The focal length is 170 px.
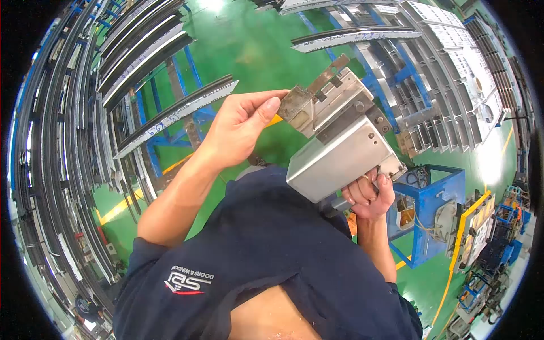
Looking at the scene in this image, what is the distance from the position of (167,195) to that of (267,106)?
7.97 inches

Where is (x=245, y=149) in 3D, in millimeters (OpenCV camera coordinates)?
(-35, -28, 209)

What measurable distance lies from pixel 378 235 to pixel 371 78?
25.73 inches

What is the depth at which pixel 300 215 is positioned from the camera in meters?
0.289

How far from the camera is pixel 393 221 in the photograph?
1.216 meters

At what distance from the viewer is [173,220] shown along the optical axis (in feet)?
0.793

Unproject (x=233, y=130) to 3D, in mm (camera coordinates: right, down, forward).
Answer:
(-49, -50, 197)

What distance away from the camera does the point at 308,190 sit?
10.48 inches

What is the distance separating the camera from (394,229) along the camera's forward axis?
1218 mm

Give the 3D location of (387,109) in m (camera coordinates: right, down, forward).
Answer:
(0.478, -0.267, 0.588)

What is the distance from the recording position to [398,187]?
104.3 cm

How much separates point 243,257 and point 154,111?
1491 millimetres

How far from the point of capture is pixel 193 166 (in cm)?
21.7

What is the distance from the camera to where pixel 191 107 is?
0.582m

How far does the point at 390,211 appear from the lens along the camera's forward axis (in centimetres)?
121.6
